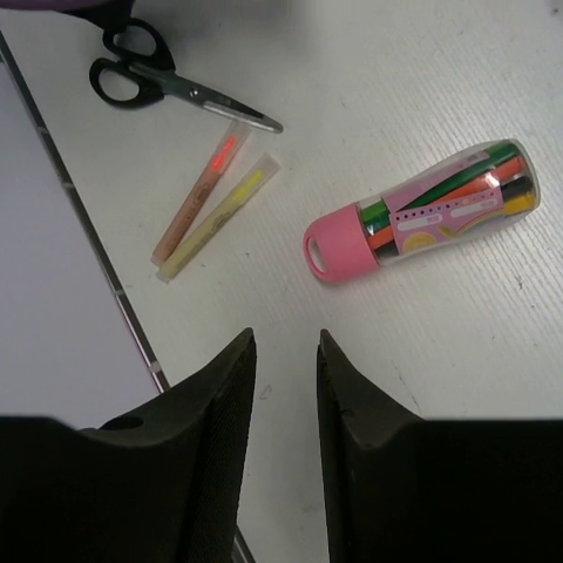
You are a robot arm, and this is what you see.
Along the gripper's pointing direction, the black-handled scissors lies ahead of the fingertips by 25.1 cm.
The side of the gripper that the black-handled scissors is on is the left.
